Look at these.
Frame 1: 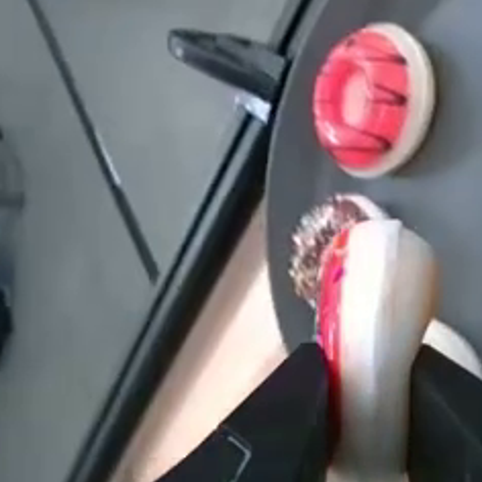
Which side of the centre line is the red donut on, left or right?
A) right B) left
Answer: A)
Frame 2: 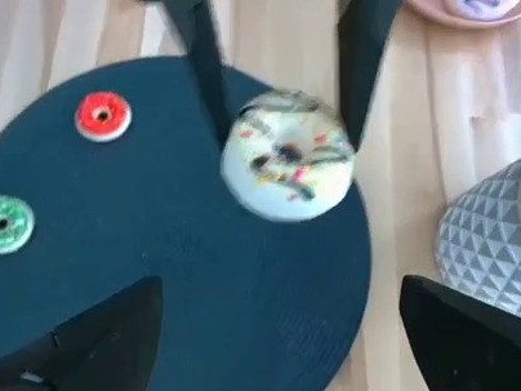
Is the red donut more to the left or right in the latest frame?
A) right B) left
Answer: B)
